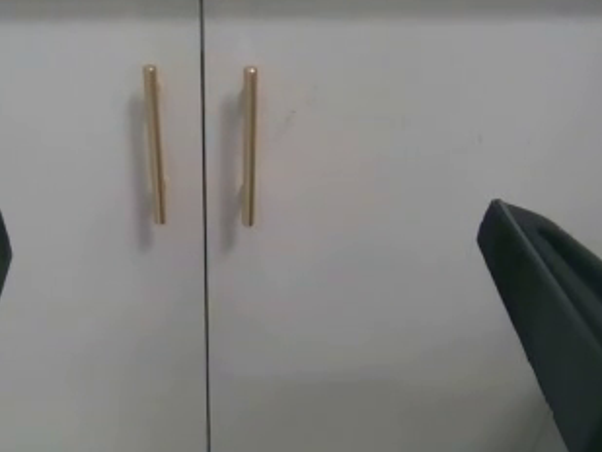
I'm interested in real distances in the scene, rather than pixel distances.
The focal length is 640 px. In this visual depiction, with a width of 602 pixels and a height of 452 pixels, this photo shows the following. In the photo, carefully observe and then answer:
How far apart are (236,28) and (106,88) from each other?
116 millimetres

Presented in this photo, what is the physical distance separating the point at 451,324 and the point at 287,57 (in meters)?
0.33

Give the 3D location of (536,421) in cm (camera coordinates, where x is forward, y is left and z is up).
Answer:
(78.1, -27.0, -22.9)

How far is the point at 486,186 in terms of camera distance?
1.955 feet

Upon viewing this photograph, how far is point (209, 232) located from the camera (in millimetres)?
592

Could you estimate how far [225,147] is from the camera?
0.55 meters

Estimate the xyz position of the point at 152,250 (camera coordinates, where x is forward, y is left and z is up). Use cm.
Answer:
(59.7, 14.3, -2.3)

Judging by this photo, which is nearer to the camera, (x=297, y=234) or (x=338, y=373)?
(x=297, y=234)

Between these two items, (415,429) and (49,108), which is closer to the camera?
(49,108)

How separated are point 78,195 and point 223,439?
0.36m

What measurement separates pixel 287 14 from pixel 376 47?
7.5 cm

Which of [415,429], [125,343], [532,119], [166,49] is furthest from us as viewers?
[415,429]

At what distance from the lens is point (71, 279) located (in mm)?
605

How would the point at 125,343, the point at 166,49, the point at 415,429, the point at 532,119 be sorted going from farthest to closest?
the point at 415,429 > the point at 125,343 > the point at 532,119 > the point at 166,49

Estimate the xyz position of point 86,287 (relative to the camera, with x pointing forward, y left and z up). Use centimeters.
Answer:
(61.2, 21.5, -6.1)

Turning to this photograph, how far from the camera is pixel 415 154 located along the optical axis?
572 millimetres

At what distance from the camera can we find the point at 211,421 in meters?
0.74

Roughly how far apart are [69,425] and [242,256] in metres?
0.32

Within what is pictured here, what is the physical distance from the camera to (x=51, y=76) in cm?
49.5

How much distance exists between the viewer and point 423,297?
0.66 m

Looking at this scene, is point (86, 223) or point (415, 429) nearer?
point (86, 223)

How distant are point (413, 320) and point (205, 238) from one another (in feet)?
0.77

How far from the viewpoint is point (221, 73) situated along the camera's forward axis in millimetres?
511
